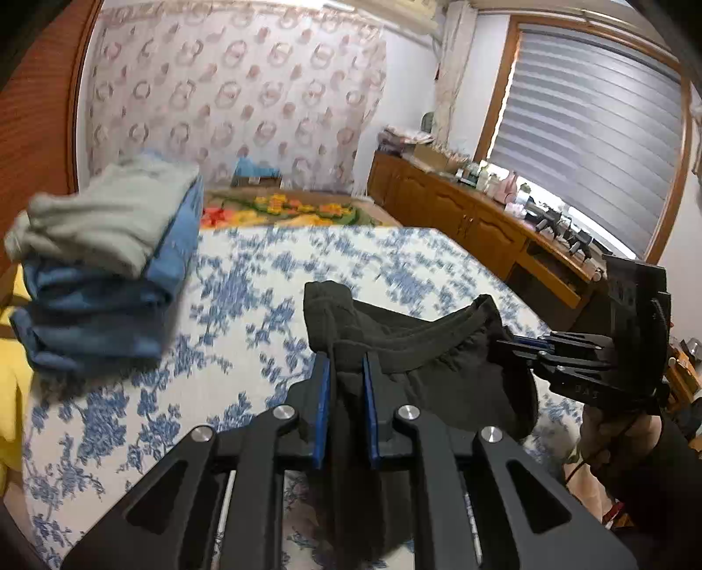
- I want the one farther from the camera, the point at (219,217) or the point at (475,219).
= point at (475,219)
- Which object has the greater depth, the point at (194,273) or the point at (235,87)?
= point at (235,87)
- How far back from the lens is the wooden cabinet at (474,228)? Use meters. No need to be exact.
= 1.4
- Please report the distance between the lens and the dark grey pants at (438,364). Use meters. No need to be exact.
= 0.2
